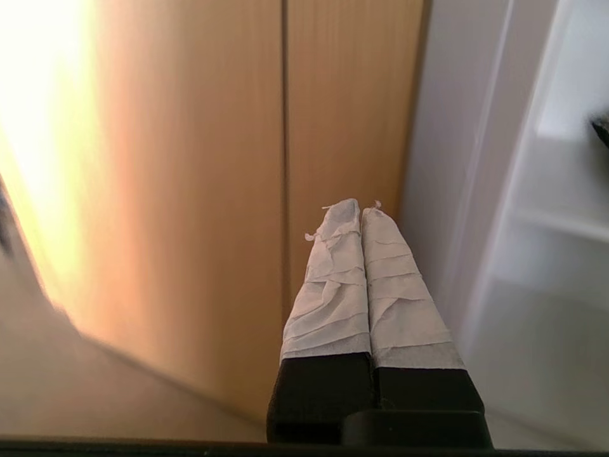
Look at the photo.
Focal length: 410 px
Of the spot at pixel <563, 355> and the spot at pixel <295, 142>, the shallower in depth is the spot at pixel <295, 142>.
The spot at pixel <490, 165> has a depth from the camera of 53.6 centimetres.
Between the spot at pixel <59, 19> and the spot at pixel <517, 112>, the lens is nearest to the spot at pixel <517, 112>.
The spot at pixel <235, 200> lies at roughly 57.2 centimetres from the camera.
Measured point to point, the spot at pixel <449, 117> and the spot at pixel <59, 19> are 54.5 centimetres apart.
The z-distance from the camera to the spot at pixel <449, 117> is 52.5 centimetres.
